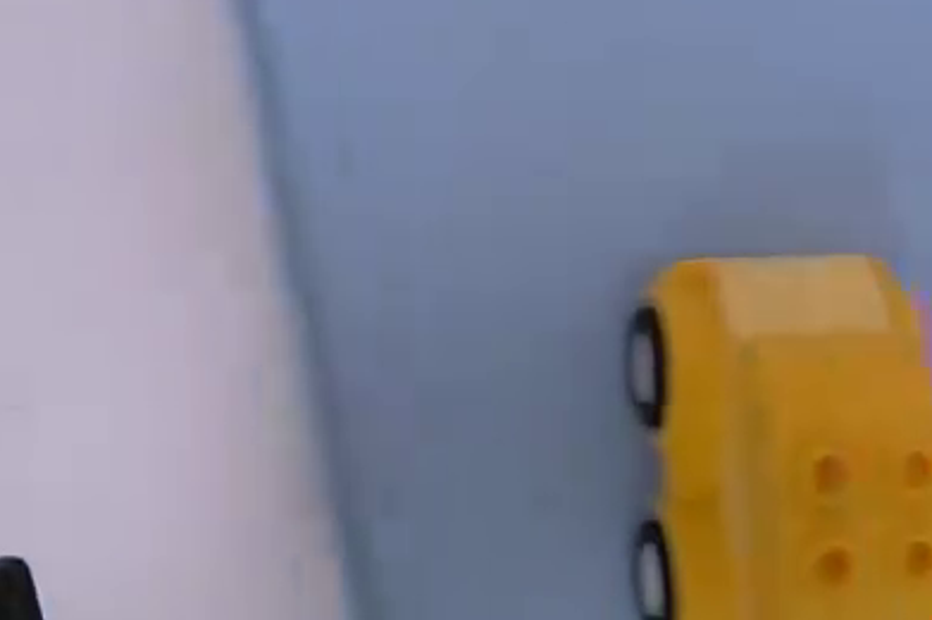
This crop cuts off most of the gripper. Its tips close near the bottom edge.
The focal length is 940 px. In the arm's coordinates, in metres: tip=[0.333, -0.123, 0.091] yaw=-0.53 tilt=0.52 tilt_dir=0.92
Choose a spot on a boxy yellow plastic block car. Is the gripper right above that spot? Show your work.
Boxy yellow plastic block car: pixel (790, 556)
Where the gripper would land: (464, 444)
Gap right in the picture ~ 0.059 m
Gap up in the picture ~ -0.015 m
Picture right, in the arm's axes = (cos(yaw), sin(yaw)) = (cos(-0.53), sin(-0.53)) = (0.863, -0.506)
Picture up, in the arm's axes = (-sin(yaw), cos(yaw)) = (0.506, 0.863)
Move = gap right * picture right + gap up * picture up = 0.059 * (0.863, -0.506) + (-0.015) * (0.506, 0.863) = (0.043, -0.043) m
New position = tip + move = (0.333, -0.123) + (0.043, -0.043) = (0.376, -0.166) m
Distance to move = sqrt(0.043**2 + (-0.043)**2) = 0.061 m
Lined up (within 0.02 m)? 0.061 >= 0.02, so no
